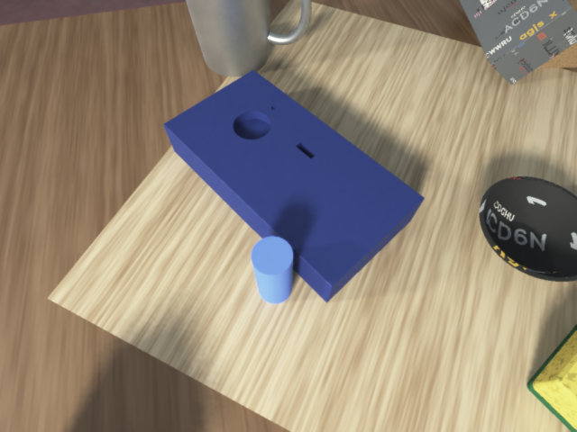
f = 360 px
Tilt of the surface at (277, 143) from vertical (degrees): 90
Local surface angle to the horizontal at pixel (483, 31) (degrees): 53
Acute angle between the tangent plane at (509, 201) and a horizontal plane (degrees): 45
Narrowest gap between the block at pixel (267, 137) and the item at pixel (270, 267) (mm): 7
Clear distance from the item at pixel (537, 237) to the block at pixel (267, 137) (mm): 43
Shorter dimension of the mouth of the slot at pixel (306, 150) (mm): 7
